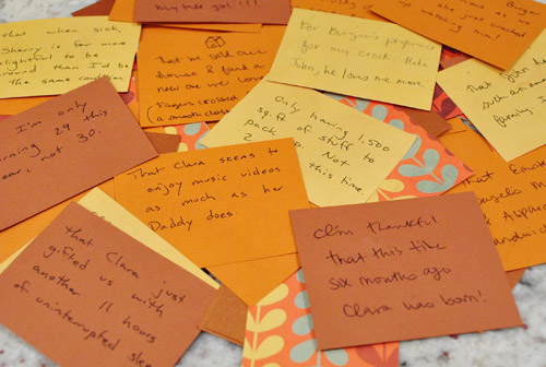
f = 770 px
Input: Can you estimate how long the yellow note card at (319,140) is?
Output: 9.8 centimeters
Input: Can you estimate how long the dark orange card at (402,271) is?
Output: 10.3 centimeters
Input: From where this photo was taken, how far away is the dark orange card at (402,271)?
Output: 39.0 centimeters
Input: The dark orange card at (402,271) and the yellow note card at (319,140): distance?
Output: 9.3 centimeters
